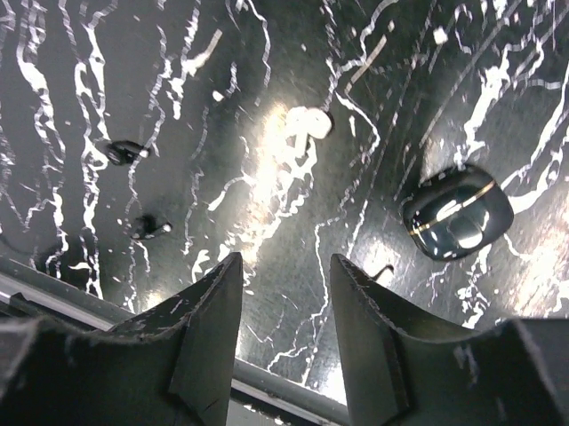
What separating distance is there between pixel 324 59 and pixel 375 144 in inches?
2.31

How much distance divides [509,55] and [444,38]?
3.4 cm

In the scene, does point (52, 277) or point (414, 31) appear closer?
point (414, 31)

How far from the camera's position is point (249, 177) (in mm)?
238

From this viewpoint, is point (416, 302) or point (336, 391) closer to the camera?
point (416, 302)

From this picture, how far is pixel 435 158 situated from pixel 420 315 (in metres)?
0.144

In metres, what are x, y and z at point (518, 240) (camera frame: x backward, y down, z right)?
(-0.201, 0.014, 0.134)

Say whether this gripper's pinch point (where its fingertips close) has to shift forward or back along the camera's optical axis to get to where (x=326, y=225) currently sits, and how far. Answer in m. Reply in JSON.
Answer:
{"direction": "forward", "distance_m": 0.082}

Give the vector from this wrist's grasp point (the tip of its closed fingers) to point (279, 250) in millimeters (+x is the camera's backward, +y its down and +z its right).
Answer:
(-97, 5, -4)

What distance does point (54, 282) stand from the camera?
323mm

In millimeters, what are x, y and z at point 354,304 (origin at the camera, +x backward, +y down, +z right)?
(-95, 24, 18)

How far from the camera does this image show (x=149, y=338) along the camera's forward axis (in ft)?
0.198

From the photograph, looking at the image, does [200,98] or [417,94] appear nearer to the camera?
[417,94]

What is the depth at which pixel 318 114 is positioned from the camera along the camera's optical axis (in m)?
0.208

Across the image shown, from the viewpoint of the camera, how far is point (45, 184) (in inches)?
11.53

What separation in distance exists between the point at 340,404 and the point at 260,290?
110 mm

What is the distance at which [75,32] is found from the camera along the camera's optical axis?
247 mm

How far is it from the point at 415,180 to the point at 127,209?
0.215 metres

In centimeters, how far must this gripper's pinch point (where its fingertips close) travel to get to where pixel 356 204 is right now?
9.0

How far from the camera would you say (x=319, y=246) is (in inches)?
9.33

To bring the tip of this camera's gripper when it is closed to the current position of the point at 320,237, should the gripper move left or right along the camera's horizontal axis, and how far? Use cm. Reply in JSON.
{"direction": "right", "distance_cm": 2.4}

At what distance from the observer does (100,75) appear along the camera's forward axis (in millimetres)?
250

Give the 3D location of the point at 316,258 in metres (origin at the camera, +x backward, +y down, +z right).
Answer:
(-0.240, 0.029, 0.019)

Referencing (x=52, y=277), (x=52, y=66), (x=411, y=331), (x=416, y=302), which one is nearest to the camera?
(x=411, y=331)

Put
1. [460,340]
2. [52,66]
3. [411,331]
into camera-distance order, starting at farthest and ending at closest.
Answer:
1. [52,66]
2. [411,331]
3. [460,340]

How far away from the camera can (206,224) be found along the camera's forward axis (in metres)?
0.258
